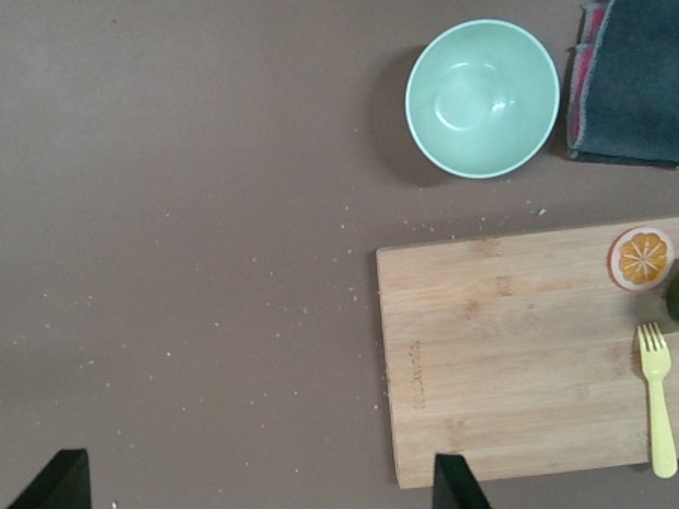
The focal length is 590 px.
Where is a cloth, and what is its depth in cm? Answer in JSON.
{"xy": [649, 49], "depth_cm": 47.8}
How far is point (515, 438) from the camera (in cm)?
55.2
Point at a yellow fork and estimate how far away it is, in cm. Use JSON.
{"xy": [655, 357], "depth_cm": 52.4}
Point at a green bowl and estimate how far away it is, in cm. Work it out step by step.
Position in the image: (485, 85)
Endpoints: (482, 20), (482, 177)
Size in the image = 177 - 20 = 157 px
Real size: about 11.9 cm
Depth = focal length * real size / size in the image = 590 * 11.9 / 157 = 44.7 cm
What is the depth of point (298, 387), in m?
0.56
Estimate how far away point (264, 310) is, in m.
0.54
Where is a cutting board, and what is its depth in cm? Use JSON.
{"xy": [515, 364], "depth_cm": 53.6}
